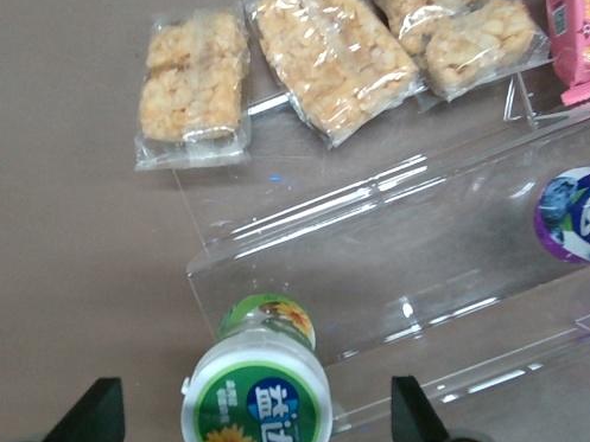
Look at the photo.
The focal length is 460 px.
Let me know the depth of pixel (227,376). approximately 15.7 cm
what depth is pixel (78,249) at approximately 32.7 cm
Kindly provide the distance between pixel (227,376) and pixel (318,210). approximately 18.2 cm
